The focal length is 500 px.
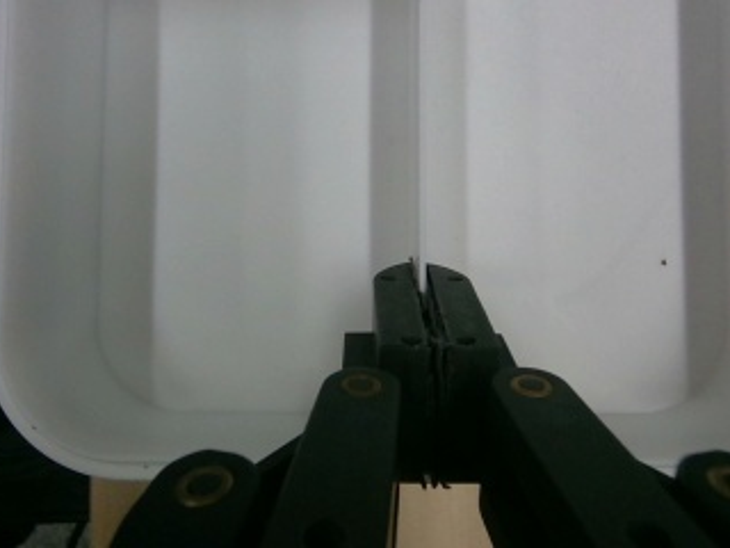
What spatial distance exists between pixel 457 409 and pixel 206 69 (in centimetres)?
17.9

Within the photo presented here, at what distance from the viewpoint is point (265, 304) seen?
7.83 inches

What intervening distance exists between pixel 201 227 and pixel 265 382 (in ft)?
0.220

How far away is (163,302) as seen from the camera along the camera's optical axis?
199 mm

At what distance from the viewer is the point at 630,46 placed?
20.1cm

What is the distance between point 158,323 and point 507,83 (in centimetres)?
17.1

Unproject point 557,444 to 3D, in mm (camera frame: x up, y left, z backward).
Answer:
(-21, -24, -61)

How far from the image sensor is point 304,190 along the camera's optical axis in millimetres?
200

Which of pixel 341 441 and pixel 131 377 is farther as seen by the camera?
pixel 131 377

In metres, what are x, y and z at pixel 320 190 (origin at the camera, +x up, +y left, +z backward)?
(0.034, 0.018, -0.200)

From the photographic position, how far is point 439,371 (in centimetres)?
8.3

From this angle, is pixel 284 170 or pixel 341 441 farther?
pixel 284 170

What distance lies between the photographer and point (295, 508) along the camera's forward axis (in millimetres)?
51

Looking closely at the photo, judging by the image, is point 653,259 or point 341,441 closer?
point 341,441

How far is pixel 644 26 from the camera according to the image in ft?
0.659

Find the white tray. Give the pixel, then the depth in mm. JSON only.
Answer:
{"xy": [261, 172], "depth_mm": 201}

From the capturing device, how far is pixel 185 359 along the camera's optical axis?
0.648ft

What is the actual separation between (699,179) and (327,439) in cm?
20.4
